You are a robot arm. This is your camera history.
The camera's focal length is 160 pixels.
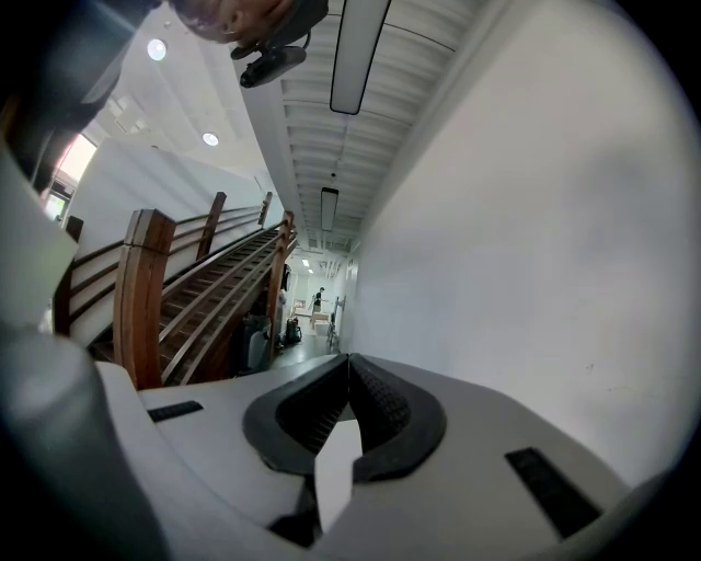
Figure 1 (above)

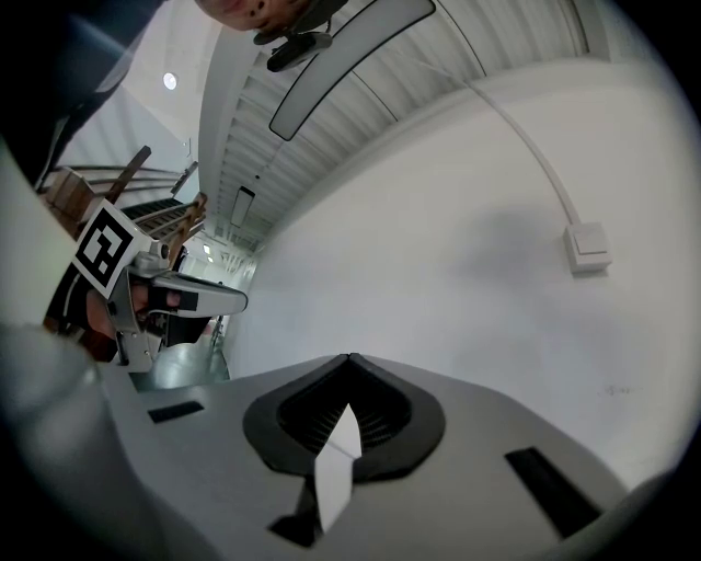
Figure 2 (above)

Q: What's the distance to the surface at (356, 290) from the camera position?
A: 0.63 m.
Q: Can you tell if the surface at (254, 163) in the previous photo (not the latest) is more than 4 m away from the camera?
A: Nope.
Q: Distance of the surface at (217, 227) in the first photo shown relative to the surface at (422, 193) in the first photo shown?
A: 3.33 m.
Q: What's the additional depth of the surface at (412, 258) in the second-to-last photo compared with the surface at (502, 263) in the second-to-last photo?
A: 0.64 m.
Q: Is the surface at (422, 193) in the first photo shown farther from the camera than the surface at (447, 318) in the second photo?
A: Yep.
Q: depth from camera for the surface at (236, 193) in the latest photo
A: 1.55 m.
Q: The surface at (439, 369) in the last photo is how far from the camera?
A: 0.33 m.
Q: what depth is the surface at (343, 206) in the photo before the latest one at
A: 2.50 m.
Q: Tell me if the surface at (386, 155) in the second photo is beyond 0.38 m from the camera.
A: Yep.
